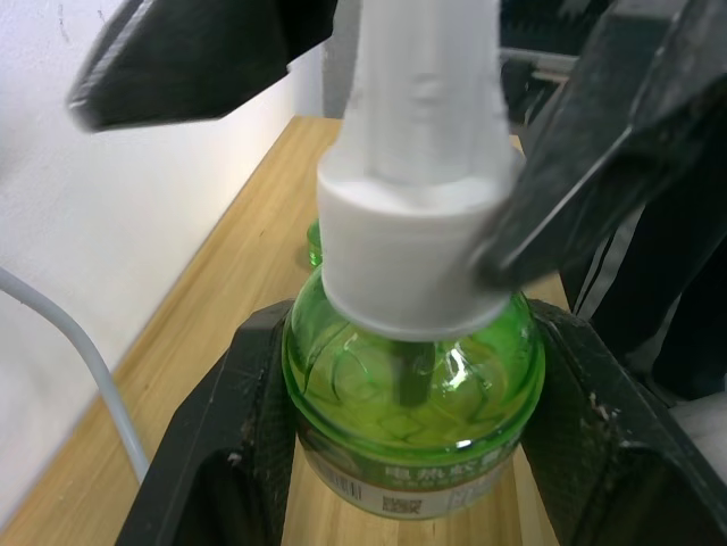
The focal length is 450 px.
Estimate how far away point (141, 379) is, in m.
0.275
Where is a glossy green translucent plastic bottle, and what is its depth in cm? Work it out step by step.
Pixel: (420, 443)
Edge pixels: (287, 383), (529, 416)
Apparent size = √((529 - 287)² + (416 - 383)²) = 244 px
Actual size ≈ 3.7 cm
Distance = focal length × actual size / apparent size = 450 × 3.7 / 244 = 6.8 cm
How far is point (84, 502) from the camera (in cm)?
22.2
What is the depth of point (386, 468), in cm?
6.4
